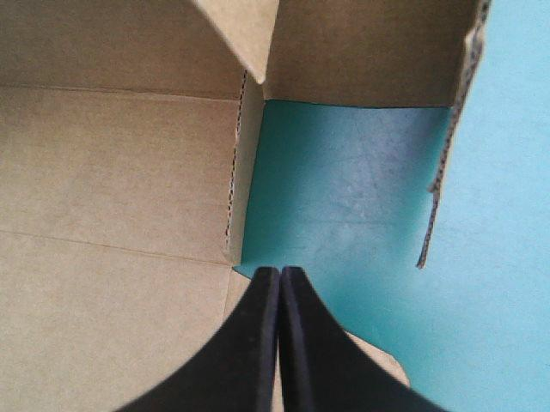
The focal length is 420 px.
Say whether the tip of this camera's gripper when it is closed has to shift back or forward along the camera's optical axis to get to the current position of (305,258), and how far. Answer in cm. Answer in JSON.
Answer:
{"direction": "forward", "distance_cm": 10.6}

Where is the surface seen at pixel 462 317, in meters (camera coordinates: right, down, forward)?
(0.092, 0.064, 0.208)

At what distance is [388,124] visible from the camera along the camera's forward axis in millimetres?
234

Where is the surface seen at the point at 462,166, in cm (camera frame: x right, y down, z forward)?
(9.8, -1.0, 22.1)

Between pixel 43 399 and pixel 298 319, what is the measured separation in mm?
224

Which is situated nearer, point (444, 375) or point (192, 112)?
point (444, 375)

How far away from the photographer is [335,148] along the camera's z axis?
0.237 meters

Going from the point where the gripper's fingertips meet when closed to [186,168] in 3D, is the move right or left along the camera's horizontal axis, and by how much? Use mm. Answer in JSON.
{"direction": "left", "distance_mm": 54}

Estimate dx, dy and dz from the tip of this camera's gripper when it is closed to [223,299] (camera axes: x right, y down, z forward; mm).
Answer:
(-29, 30, 111)

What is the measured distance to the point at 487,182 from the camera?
21.7cm

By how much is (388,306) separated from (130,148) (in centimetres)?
17.5

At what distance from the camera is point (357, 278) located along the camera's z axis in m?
0.221

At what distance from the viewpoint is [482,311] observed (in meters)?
0.206

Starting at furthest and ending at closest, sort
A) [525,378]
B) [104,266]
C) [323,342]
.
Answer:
[104,266]
[525,378]
[323,342]

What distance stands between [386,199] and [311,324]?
15.0 cm

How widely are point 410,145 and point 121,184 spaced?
16.9 centimetres

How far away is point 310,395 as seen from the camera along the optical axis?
63 millimetres

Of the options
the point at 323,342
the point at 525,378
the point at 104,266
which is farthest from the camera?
the point at 104,266

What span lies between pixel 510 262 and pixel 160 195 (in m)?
0.190

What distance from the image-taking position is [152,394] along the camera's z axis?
2.45 inches

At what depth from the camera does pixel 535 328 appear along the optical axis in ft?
0.658

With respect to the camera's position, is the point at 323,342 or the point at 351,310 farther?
the point at 351,310

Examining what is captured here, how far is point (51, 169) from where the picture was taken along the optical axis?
0.886 ft

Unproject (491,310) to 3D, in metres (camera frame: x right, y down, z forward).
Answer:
(0.104, 0.060, 0.206)

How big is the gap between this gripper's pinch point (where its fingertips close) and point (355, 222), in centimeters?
11.3

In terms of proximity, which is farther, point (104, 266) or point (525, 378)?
point (104, 266)

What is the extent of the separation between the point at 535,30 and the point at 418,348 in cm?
17.6
